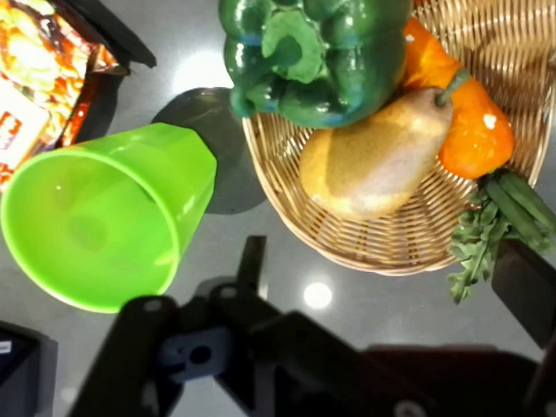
The distance from the camera to the spot at [189, 189] is 24 cm.
Of the wicker basket at [363, 249] and the orange gourd-like vegetable at [469, 127], the one farther from the camera is the wicker basket.
The green cup at [189, 167] lies at roughly 25 cm from the camera.
Of the yellow-brown pear at [379, 156] and the spot at [447, 242], the camera is closer to the yellow-brown pear at [379, 156].
Looking at the green pepper at [315, 57] and the spot at [387, 133], the one further back is the spot at [387, 133].
Measured from the camera, the spot at [264, 78] is 19 cm away.
The spot at [447, 242] lies at a distance from the wicker basket at [363, 249] of about 5 cm.
The z-distance from the camera to the spot at [229, 399] is 40 cm.
